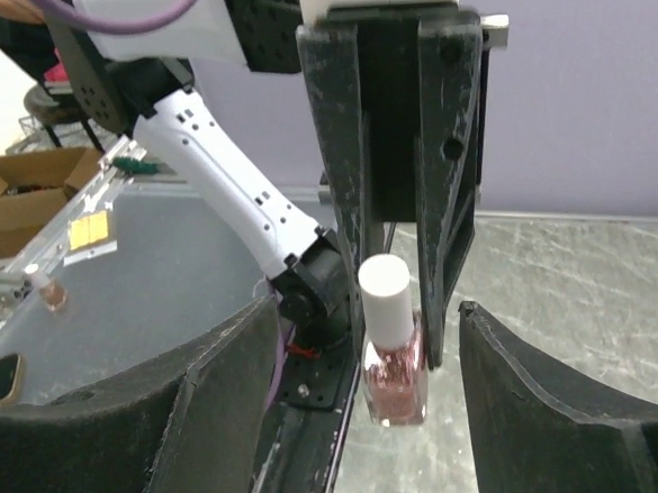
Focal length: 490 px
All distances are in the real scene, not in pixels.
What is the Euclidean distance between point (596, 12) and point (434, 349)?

about 54.9 centimeters

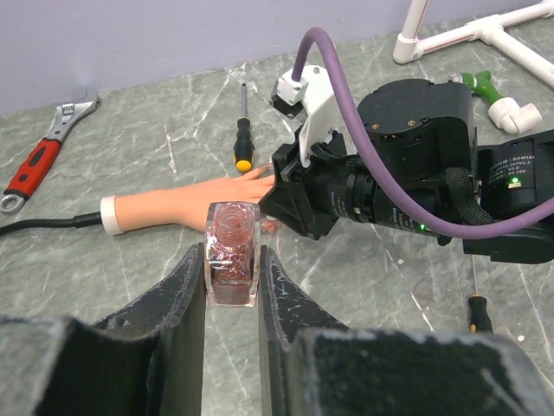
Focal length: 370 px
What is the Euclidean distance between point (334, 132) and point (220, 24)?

about 40.0 centimeters

